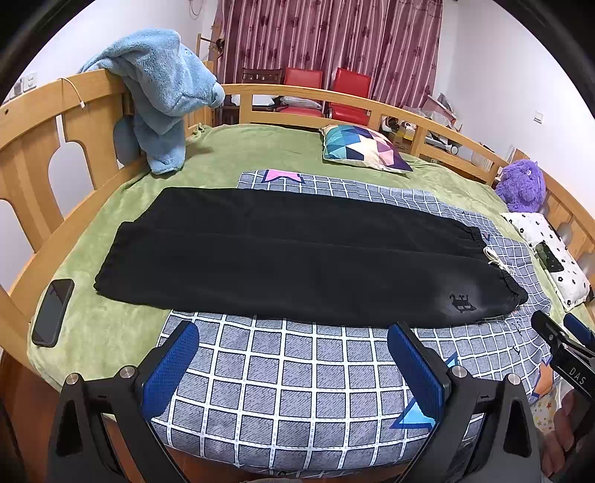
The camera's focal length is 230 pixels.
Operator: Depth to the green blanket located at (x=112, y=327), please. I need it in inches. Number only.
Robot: 9.8
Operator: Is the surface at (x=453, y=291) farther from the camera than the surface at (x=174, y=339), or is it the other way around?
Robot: surface at (x=453, y=291)
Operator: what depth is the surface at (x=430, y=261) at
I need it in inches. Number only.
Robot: 16.1
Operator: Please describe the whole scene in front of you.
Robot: A bed with a wooden frame is covered by a green blanket and a blue-grey checked cloth, with a folded black garment laid across the middle. A blue towel hangs over the rail on the left, a phone lies near the left edge, and cushions sit at the back and right. Behind the bed are red chairs and patterned curtains, and black grippers with blue pads reach in from the front.
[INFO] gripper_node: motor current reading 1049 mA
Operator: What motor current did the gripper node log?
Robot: The gripper node logged a motor current of 1049 mA.
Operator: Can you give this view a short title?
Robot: Folded black trousers on a bed
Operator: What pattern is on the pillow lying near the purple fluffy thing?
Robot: It is white with black spots.
